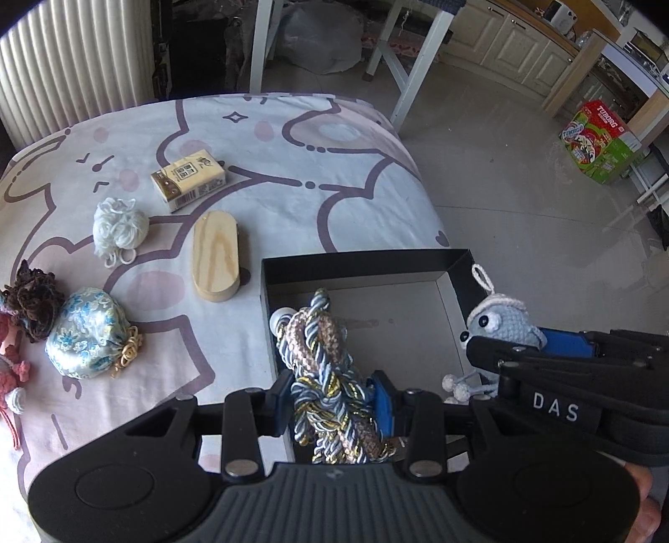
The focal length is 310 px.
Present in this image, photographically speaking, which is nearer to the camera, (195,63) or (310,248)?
(310,248)

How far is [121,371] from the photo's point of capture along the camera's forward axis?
0.233m

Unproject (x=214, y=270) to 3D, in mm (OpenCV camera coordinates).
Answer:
(-108, -32, 269)

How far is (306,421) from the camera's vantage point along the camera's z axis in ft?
0.398

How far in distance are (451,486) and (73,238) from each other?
0.411 metres

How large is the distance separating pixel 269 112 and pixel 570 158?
1.506m

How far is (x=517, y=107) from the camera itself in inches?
44.65

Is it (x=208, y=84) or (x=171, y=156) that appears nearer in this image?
(x=171, y=156)

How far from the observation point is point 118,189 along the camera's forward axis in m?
0.304

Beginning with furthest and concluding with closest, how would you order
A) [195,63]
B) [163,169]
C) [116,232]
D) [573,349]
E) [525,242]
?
[525,242] → [195,63] → [163,169] → [116,232] → [573,349]

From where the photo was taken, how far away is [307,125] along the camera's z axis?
0.413 meters

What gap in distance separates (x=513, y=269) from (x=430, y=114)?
1.887ft

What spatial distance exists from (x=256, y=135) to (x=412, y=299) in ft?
1.003

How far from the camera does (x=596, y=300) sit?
2.290ft

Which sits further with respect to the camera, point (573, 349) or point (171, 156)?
point (171, 156)

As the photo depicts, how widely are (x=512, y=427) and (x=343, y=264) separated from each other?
0.678 ft

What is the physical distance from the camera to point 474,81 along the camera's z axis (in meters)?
1.110

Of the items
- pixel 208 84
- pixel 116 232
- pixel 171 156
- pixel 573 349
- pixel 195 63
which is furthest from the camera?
pixel 208 84

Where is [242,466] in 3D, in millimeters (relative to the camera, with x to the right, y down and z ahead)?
(-20, 36, 61)

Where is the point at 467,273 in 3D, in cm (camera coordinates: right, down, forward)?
(13.4, -3.2, 29.2)

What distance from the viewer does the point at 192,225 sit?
307 millimetres

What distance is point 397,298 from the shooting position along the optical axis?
12.69 inches

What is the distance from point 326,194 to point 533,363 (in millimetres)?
318
